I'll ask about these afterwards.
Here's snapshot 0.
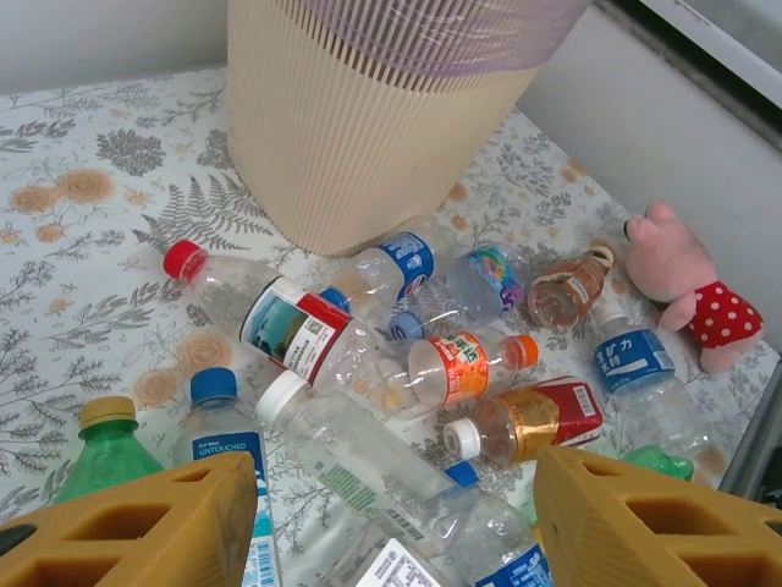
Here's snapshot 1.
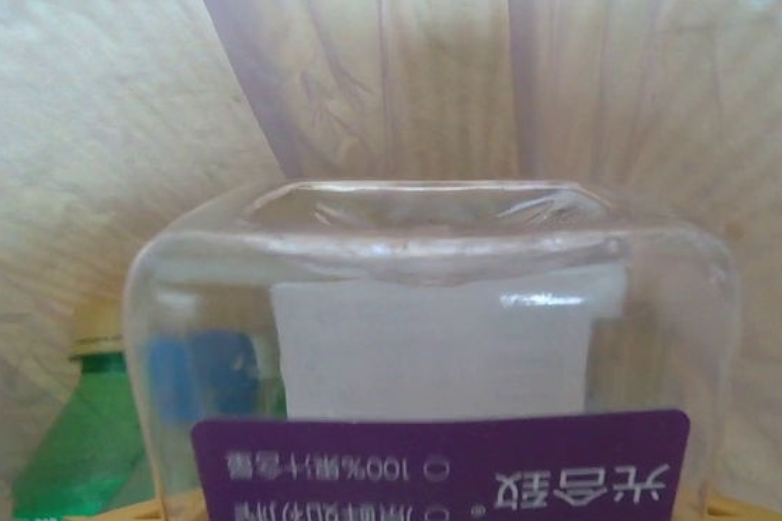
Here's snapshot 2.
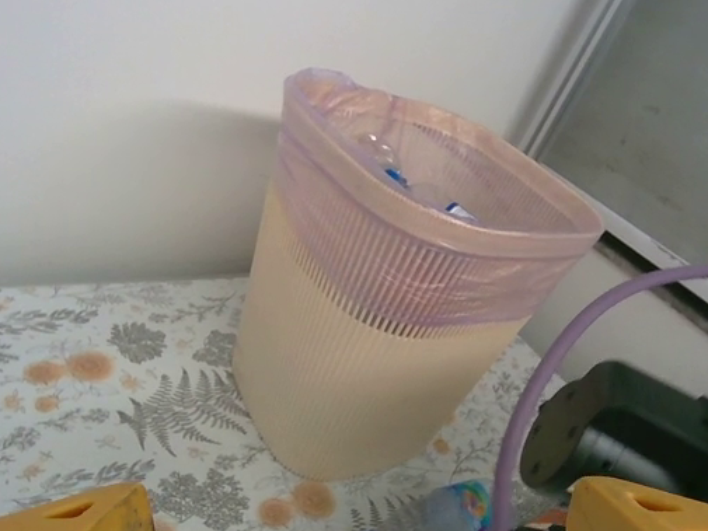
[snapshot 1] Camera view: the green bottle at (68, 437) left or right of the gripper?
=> left
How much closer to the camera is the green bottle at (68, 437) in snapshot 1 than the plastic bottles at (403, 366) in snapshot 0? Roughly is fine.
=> 9 inches
